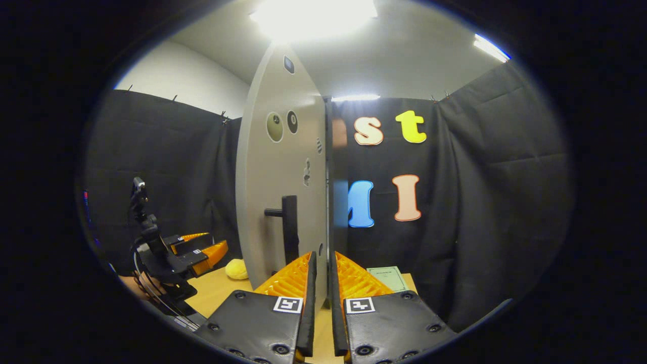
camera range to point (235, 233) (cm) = 80.1
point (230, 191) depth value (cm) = 80.8
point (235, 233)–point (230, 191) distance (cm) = 27.8
